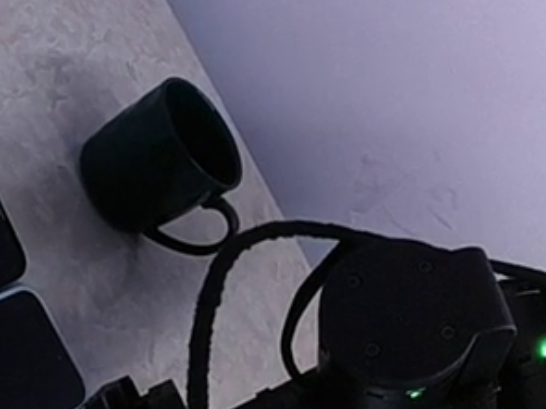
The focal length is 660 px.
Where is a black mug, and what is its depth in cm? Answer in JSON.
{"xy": [163, 158], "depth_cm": 42.3}
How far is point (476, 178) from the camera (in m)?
0.731
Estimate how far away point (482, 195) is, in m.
0.731
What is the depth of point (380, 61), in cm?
76.3
